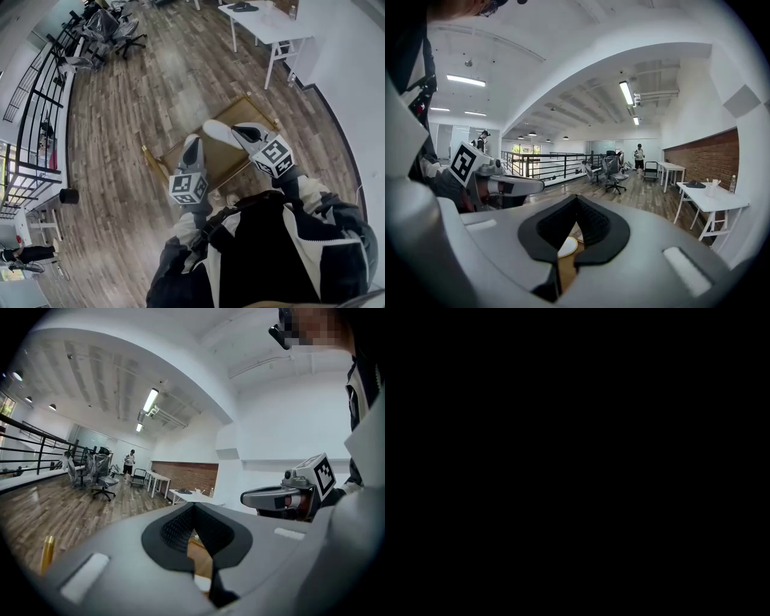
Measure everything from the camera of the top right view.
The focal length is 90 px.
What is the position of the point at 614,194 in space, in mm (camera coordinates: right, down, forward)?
(995, 1215, 2242)

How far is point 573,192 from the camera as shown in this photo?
7.770ft

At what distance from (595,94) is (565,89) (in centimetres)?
244.3

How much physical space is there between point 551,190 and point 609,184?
5.937 feet

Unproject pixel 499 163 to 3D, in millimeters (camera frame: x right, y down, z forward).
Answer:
(-183, 30, 171)

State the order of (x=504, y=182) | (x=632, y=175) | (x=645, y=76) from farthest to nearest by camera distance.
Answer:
1. (x=632, y=175)
2. (x=645, y=76)
3. (x=504, y=182)

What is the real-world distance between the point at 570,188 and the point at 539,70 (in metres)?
3.530

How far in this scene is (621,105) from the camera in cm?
377.0

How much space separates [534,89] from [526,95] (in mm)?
551

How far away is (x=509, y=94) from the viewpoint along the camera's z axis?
3129 mm

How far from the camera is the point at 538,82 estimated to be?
1.771 metres

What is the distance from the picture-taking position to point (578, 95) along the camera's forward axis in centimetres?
353.5

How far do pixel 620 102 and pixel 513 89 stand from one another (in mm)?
4660

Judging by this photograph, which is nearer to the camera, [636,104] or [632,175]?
[636,104]

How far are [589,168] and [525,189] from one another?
123.83 inches

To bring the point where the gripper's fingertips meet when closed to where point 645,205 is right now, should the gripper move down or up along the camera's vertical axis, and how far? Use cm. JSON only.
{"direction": "down", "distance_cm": 117.4}

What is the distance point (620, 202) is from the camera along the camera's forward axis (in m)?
1.847

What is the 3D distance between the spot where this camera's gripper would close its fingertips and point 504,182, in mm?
123

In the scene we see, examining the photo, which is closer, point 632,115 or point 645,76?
point 645,76

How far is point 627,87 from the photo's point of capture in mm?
1901

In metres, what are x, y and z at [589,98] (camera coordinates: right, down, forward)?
(0.499, -2.120, 3.383)

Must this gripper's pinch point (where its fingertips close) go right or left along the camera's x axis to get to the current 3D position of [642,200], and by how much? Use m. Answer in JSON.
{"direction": "right", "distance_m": 1.588}

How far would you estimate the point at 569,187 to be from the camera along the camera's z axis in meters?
2.743

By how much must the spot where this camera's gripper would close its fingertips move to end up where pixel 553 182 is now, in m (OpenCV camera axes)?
(-0.813, 1.031, 2.783)

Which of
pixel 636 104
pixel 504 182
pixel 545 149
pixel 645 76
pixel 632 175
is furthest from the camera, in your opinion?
pixel 545 149

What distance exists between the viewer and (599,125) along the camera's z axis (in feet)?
19.368

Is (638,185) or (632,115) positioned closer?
(638,185)
